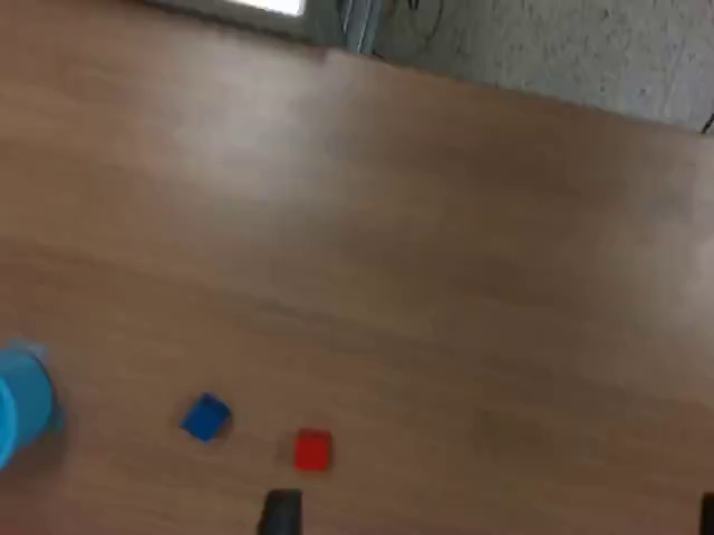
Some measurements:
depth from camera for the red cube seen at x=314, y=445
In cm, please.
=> 53.1
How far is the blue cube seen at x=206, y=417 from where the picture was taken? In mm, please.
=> 531
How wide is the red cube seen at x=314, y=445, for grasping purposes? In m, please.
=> 0.028
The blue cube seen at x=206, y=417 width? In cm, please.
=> 2.8
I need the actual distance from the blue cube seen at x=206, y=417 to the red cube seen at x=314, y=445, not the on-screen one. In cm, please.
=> 8.6
